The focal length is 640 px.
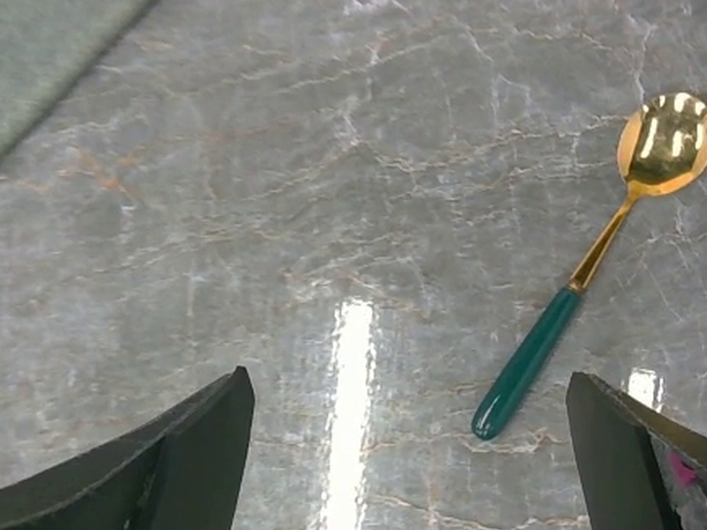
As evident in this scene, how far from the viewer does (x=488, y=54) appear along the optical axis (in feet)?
1.06

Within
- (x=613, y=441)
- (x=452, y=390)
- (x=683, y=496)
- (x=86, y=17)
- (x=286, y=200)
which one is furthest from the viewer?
(x=86, y=17)

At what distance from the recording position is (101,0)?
0.40m

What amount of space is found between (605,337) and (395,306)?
0.347 ft

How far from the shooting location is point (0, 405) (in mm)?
413

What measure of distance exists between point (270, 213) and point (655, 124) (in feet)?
0.66

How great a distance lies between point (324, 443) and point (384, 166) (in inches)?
5.90

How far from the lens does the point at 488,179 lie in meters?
0.32

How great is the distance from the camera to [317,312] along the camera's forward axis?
13.55 inches

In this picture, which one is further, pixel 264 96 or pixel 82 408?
pixel 82 408

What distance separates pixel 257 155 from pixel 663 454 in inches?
11.97

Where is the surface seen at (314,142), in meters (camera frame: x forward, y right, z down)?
(0.352, -0.020, -0.066)

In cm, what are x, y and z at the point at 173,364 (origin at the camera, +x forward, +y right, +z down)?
(37.2, -10.2, 5.8)

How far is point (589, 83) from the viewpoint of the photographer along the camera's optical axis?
0.30m

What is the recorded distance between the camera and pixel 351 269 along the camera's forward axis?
1.113 feet

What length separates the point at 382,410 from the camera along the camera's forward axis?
328 mm

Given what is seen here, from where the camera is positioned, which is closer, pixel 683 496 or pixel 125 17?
pixel 683 496

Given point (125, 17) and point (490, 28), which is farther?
point (125, 17)

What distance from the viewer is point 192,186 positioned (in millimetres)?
376

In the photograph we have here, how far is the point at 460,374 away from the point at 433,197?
92 mm

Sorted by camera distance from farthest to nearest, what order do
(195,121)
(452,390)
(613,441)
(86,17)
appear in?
(86,17) → (195,121) → (452,390) → (613,441)

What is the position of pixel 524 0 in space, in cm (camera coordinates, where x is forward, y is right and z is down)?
(31.8, 8.6, -13.2)

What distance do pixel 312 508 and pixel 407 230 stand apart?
0.16 metres
